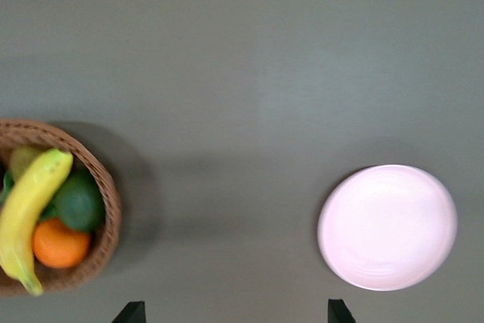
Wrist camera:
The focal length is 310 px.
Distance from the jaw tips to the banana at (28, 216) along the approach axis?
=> 241 mm.
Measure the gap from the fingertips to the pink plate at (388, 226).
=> 372 mm.
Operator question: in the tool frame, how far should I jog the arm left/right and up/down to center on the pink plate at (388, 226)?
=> Right: 214 mm / down: 27 mm.
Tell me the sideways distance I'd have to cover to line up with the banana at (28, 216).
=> Left: 287 mm.
